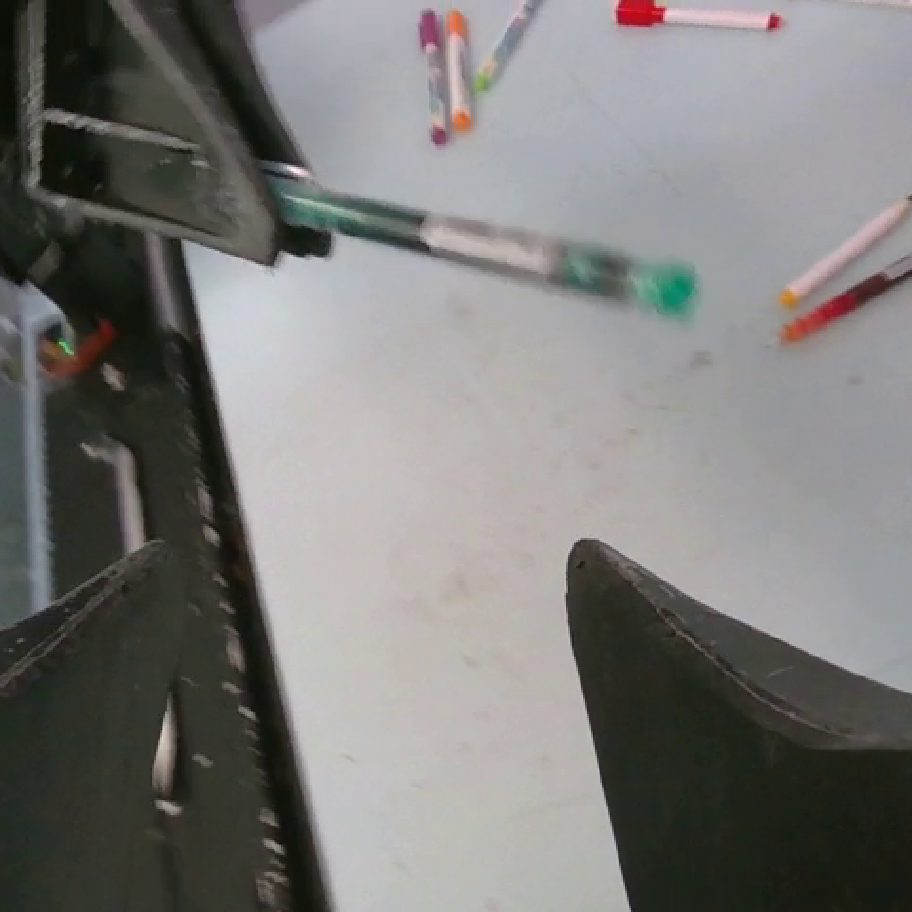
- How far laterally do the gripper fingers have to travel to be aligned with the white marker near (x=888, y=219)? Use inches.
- Right by 10.3 in
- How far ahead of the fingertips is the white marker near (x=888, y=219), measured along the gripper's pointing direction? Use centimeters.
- 27.3 cm
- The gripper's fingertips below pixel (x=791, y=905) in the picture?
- No
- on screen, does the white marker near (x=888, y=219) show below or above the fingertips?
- Above
